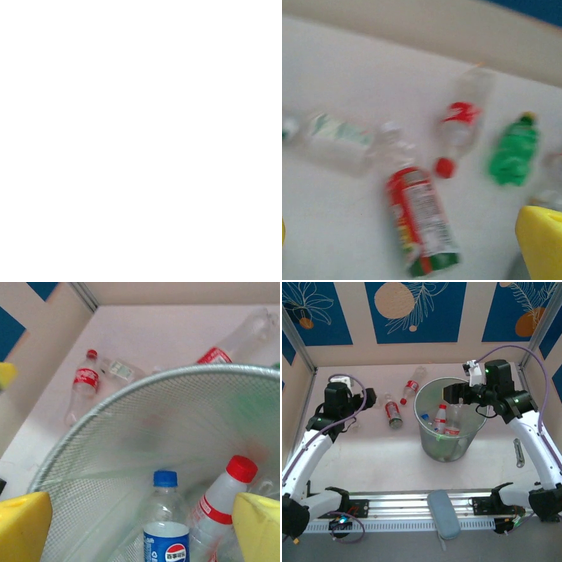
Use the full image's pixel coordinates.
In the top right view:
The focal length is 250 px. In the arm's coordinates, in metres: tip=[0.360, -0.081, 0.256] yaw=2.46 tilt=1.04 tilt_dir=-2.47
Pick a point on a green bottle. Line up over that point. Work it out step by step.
Green bottle: at (514, 152)
Going straight down, the gripper lands at: (329, 261)
Gap right in the image ≈ 0.266 m
Gap up in the image ≈ 0.156 m
Image right, in the arm's axes = (cos(yaw), sin(yaw)) = (cos(2.46), sin(2.46)) = (-0.777, 0.630)
Image up, in the arm's axes = (-sin(yaw), cos(yaw)) = (-0.630, -0.777)
Move = gap right × image right + gap up × image up = 0.266 × (-0.777, 0.630) + 0.156 × (-0.630, -0.777) = (-0.305, 0.046) m
New position = tip + move = (0.360, -0.081) + (-0.305, 0.046) = (0.055, -0.035) m
Length of the move = √((-0.305)² + 0.046²) = 0.308 m
Lined up before moving (within 0.02 m)? 0.308 ≥ 0.02, so no
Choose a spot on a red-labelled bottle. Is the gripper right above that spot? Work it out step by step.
Red-labelled bottle: at (422, 228)
Going straight down, the gripper lands at: (329, 261)
Gap right in the image ≈ 0.092 m
Gap up in the image ≈ 0.031 m
Image right, in the arm's axes = (cos(yaw), sin(yaw)) = (cos(2.46), sin(2.46)) = (-0.777, 0.630)
Image up, in the arm's axes = (-sin(yaw), cos(yaw)) = (-0.630, -0.777)
Move = gap right × image right + gap up × image up = 0.092 × (-0.777, 0.630) + 0.031 × (-0.630, -0.777) = (-0.091, 0.034) m
New position = tip + move = (0.360, -0.081) + (-0.091, 0.034) = (0.269, -0.047) m
Length of the move = √((-0.091)² + 0.034²) = 0.097 m
Lined up (within 0.02 m)? 0.097 ≥ 0.02, so no
